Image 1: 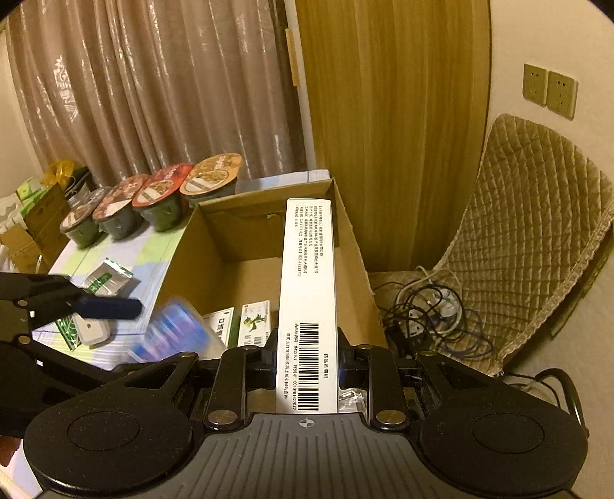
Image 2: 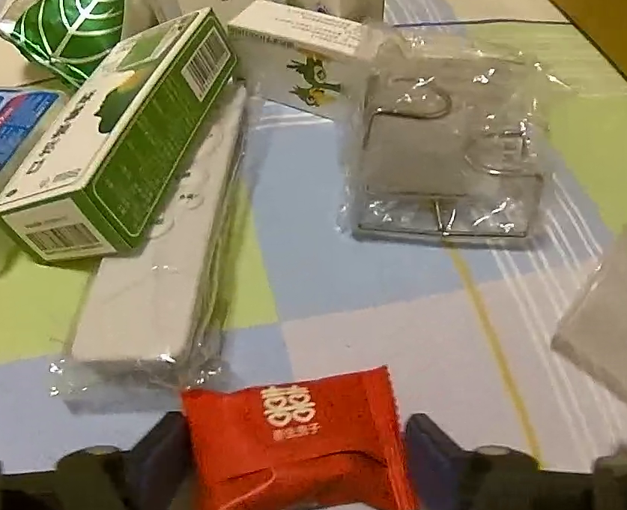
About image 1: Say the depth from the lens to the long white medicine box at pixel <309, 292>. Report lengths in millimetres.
I'd say 111 mm.
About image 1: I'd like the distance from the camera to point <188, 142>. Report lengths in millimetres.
About 1373 mm from the camera.
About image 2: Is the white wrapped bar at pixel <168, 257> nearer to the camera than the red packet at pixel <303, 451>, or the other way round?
Should be the red packet.
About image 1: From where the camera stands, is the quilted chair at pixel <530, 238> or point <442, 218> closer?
The closer one is the quilted chair at pixel <530, 238>.
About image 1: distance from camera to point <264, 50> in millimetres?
Somewhere near 1079 mm.
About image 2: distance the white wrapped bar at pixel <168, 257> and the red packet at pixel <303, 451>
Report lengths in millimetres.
Roughly 70 mm in a straight line.
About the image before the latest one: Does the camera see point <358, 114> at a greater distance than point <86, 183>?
No.
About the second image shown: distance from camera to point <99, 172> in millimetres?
The depth is 152 mm.
